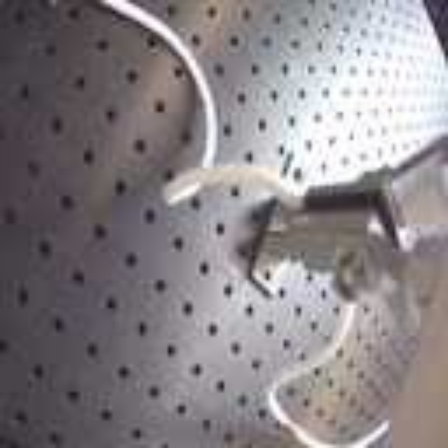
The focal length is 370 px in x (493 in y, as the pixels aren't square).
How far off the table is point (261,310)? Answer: It's 0.0 cm up.
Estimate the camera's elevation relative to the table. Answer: The camera is at 22.0 cm.
